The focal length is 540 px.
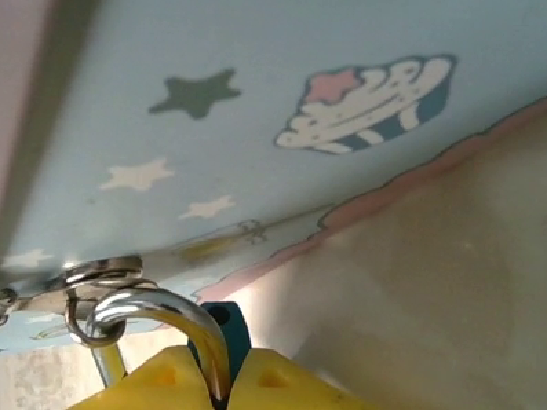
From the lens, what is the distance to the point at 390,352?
0.091 m

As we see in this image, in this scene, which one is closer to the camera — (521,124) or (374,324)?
(521,124)

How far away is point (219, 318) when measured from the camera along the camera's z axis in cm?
10.1

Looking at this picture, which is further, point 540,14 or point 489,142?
point 489,142

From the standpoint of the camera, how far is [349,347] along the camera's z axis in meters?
0.099

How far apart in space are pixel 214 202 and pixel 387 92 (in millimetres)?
28

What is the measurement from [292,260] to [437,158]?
0.044 meters

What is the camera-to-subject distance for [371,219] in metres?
0.093

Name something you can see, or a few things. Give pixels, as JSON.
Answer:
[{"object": "small metal hasp ring", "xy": [99, 281]}, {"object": "small bluish-teal metal padlock", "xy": [229, 328]}]

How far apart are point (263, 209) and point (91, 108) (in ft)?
0.123

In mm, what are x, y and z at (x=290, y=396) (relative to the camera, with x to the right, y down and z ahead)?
(2, 26, 76)

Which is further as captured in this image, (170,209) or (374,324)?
(374,324)

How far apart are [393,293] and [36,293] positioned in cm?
5.8

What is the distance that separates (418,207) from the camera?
8.5cm

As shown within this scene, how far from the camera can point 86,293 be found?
0.086m

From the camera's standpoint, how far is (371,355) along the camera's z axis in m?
0.095

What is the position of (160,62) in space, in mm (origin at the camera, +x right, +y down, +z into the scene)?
(-9, -12, 43)

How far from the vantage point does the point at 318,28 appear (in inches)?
1.73
